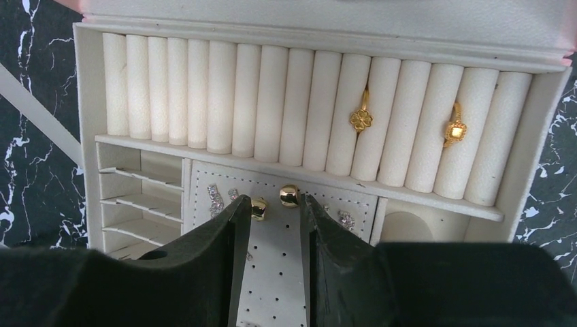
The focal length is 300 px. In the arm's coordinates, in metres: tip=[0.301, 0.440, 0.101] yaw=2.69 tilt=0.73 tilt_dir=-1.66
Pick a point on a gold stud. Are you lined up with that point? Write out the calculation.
Gold stud: pixel (289, 191)
Spot straight below the gripper: (277, 198)
Offset right in the picture ≈ 0.007 m
Offset up in the picture ≈ 0.004 m
Picture right, in the arm's axes = (cos(yaw), sin(yaw)) = (cos(2.69), sin(2.69)) = (-0.900, 0.436)
Picture up, in the arm's axes = (-sin(yaw), cos(yaw)) = (-0.436, -0.900)
Move = offset right * picture right + offset up * picture up = 0.007 * (-0.900, 0.436) + 0.004 * (-0.436, -0.900) = (-0.008, -0.001) m
New position = tip + move = (0.301, 0.440) + (-0.008, -0.001) = (0.293, 0.439) m
Distance to move = sqrt((-0.008)^2 + (-0.001)^2) = 0.008 m
Lined up (within 0.02 m)? 0.008 < 0.02, so yes
